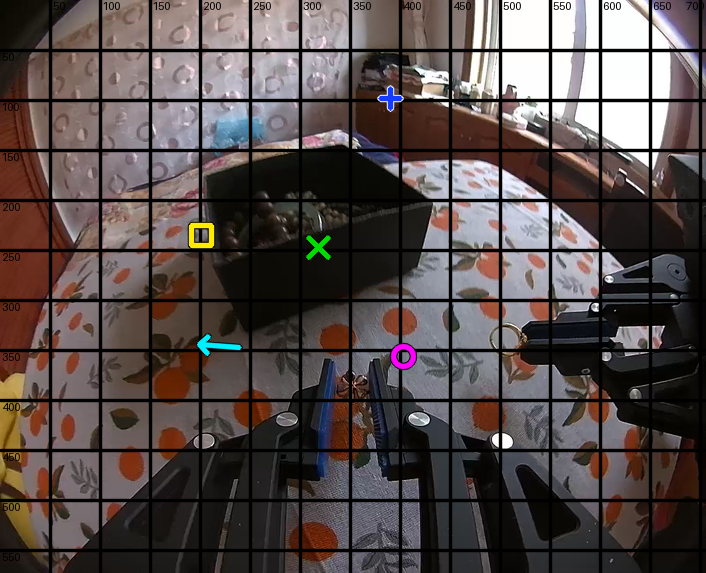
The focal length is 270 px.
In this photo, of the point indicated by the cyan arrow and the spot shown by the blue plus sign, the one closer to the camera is the point indicated by the cyan arrow.
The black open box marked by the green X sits 13.3 cm from the camera.
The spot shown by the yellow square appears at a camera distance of 22.0 cm.
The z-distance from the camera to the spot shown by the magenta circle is 14.9 cm.
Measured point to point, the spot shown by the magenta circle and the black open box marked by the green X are 7.5 cm apart.
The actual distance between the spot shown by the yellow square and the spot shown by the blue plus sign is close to 188.8 cm.
